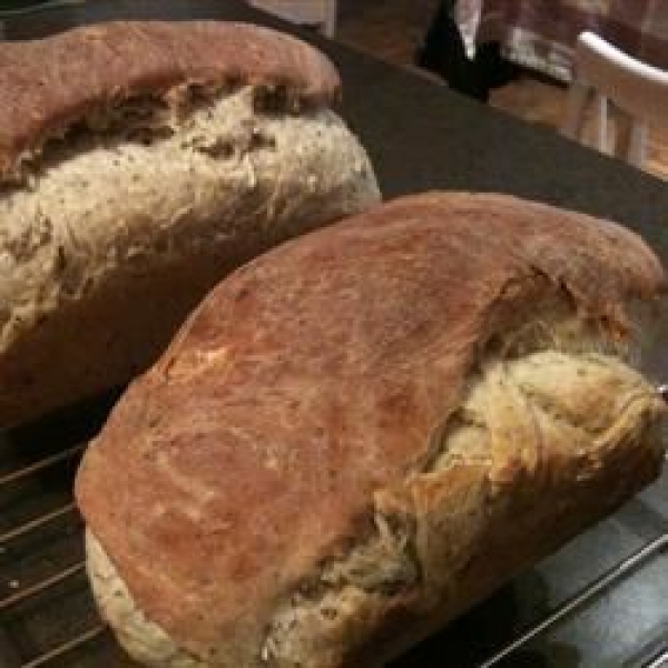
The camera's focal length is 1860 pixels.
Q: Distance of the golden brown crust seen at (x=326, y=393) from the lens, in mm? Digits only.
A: 613
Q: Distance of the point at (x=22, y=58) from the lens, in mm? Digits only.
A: 765
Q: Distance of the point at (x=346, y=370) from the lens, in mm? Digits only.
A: 620
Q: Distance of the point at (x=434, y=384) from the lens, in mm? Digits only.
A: 613
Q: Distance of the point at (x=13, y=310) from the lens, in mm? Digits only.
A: 714
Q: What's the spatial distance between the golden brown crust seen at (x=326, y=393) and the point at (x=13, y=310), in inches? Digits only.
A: 6.3
